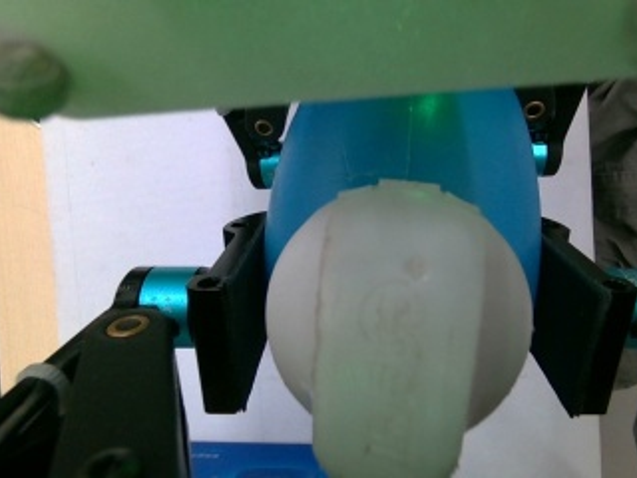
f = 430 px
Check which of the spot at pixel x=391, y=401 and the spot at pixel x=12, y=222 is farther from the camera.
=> spot at pixel x=12, y=222
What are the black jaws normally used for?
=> Gripping and holding objects
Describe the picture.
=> A black gripper with teal joints holds a rounded blue object with a whitish end, seen from close up.
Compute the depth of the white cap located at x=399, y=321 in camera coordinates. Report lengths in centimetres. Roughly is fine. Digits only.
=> 5
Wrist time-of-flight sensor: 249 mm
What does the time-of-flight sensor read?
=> 249 mm
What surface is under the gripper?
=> There is a white sheet lying on a light wood-coloured surface.
